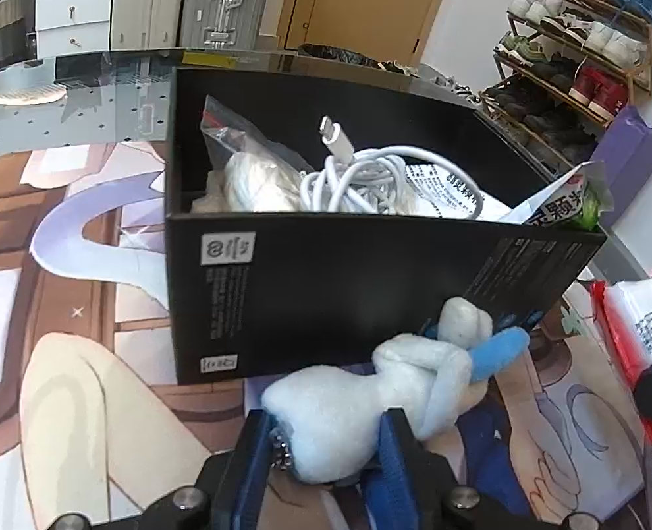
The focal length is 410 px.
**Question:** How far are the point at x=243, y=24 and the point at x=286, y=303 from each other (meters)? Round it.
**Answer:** approximately 1.78 m

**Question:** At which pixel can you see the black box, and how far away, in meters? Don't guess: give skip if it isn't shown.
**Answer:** x=330, y=287, 0.12 m

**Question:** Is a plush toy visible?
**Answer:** yes

